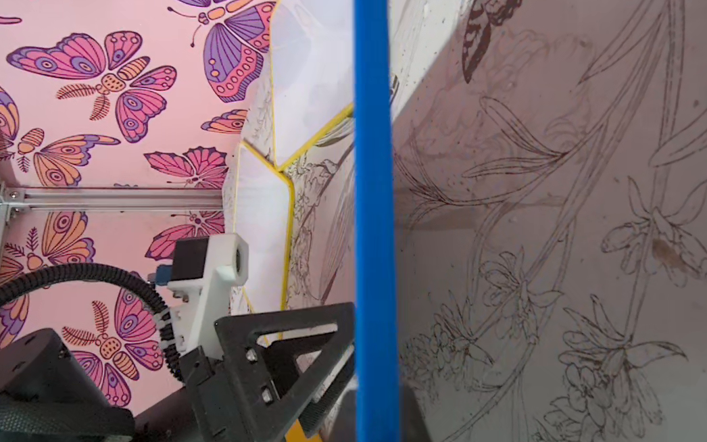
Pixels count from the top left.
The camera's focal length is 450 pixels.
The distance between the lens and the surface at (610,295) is 18.0 centimetres.
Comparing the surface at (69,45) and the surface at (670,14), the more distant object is the surface at (69,45).
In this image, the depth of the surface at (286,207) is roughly 55.5 centimetres.
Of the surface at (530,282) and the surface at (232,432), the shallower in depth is the surface at (530,282).
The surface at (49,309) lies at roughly 83.6 centimetres from the camera.
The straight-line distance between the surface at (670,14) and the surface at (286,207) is 45.1 centimetres.
